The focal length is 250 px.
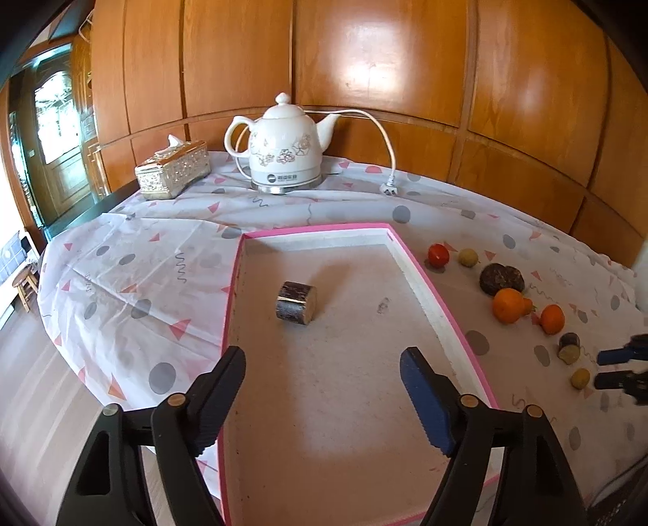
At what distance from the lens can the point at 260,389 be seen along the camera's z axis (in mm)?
173

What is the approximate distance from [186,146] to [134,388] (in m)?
0.54

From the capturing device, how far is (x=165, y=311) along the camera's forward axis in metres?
0.23

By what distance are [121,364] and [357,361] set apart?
9.02 inches

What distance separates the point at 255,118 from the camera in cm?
51.8

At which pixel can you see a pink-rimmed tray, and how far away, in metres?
[409,259], 0.258 metres

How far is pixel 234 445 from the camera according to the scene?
13.7 cm

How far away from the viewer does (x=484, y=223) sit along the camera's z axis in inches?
14.48

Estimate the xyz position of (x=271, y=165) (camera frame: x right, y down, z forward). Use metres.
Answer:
(-0.091, -0.213, 0.412)

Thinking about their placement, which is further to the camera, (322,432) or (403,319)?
(403,319)

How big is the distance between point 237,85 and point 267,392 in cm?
67.7

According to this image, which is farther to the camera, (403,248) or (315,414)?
(403,248)

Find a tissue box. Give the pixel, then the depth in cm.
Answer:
(174, 170), 44.4 cm

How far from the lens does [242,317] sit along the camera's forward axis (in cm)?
22.4

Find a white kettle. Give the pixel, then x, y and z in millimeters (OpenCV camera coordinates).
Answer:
(284, 150), at (-67, -234, 394)

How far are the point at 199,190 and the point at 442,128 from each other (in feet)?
1.79

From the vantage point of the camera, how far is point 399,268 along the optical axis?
282 millimetres

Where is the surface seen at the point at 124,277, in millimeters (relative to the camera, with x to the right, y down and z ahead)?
(-276, -6, 268)

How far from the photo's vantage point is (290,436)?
0.15 m
